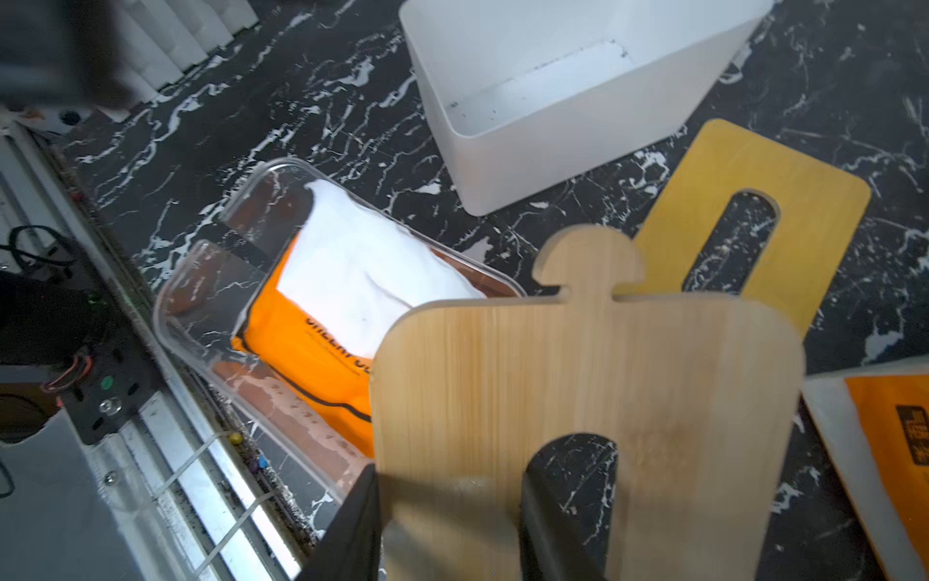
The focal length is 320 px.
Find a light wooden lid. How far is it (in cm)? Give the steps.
Position in the image: (588, 372)
Opposite edges: (371, 402), (797, 402)
Size in the image = 797 - 371 = 426 px
Physical size ≈ 12.3 cm
Depth = focal length * physical size / size in the image = 320 * 12.3 / 426 = 9.2 cm
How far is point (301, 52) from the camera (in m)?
0.375
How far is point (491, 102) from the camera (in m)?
0.322
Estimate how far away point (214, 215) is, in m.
0.323
